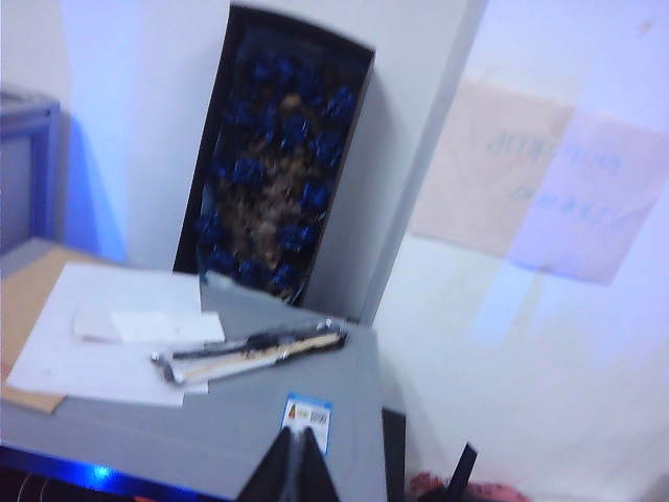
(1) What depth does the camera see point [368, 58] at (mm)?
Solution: 666
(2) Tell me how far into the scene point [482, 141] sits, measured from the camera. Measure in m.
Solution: 0.61
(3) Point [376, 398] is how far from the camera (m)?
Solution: 0.50
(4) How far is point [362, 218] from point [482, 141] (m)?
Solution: 0.30
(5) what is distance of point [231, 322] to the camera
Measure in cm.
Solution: 54
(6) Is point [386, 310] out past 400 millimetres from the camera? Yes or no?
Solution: Yes
